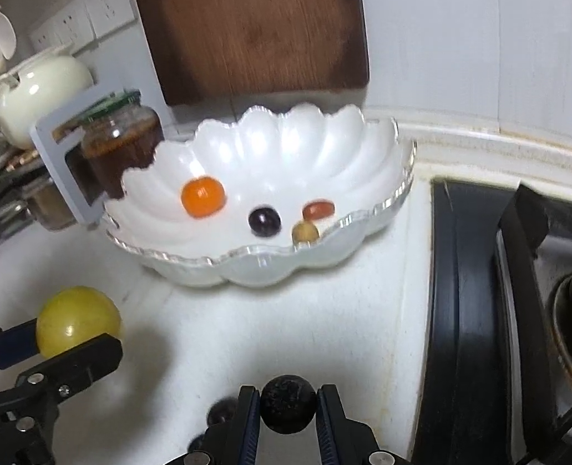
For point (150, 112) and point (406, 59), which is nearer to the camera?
point (406, 59)

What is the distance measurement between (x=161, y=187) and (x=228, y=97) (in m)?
0.166

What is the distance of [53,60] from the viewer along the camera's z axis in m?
0.352

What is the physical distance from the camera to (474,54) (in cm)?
30.0

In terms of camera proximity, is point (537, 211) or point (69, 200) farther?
point (69, 200)

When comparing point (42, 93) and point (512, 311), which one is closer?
point (512, 311)

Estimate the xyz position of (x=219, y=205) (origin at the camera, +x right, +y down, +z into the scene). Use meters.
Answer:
(-0.067, -0.029, 0.346)

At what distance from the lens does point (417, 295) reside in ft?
0.762

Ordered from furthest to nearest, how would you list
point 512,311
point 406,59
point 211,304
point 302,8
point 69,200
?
1. point 69,200
2. point 406,59
3. point 302,8
4. point 211,304
5. point 512,311

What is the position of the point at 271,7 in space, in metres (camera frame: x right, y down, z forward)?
(-0.016, -0.251, 0.317)

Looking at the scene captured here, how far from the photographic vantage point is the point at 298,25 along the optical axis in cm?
32.2

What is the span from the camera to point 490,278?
0.746 feet

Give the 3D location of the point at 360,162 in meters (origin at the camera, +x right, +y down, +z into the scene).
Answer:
(0.078, -0.075, 0.352)

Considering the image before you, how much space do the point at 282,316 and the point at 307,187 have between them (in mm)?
168

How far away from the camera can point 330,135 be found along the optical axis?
1.274ft

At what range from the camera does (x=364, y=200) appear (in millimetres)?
313

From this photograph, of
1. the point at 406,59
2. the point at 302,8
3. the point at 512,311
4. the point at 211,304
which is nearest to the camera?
the point at 512,311

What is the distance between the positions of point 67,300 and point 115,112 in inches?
10.81

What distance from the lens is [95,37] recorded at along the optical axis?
0.409m

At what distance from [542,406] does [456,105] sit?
0.340m

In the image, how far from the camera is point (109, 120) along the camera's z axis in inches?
13.32

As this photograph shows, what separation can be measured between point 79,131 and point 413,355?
0.448 m

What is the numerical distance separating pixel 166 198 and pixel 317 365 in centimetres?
25.0
